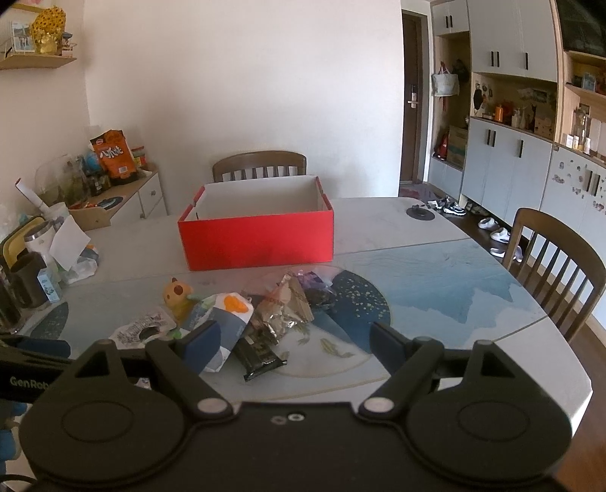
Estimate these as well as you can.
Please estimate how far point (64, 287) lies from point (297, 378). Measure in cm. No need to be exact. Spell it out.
Fifty-seven centimetres
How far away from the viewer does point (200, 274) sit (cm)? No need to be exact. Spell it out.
Fifty-two centimetres
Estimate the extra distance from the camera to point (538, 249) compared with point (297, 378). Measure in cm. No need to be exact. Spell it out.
One hundred twenty-five centimetres
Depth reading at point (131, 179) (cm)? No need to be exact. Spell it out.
One hundred seven centimetres
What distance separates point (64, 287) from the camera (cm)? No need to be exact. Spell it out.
Forty-eight centimetres
